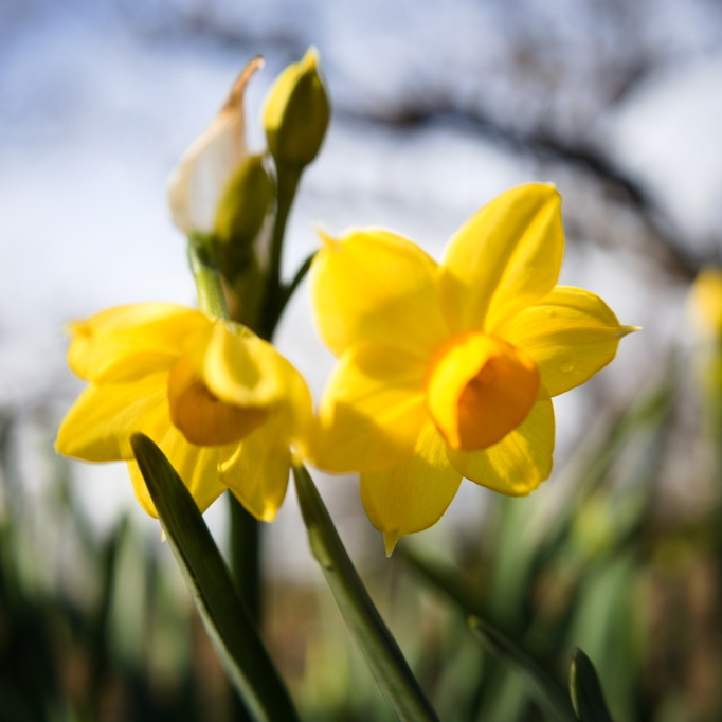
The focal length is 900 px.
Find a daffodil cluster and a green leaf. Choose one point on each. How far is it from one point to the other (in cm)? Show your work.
Daffodil cluster: pixel (369, 310), depth ≈ 10.2 cm
Green leaf: pixel (360, 607), depth ≈ 9.8 cm
Offset across the image ≈ 3.3 cm
Depth offset = 10.2 - 9.8 = 0.4 cm
Straight-line distance = √(offset across the image² + depth offset²) = √(3.3² + 0.4²) = 3.3 cm
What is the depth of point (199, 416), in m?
0.10
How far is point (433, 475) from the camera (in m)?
0.11
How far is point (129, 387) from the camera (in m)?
0.11
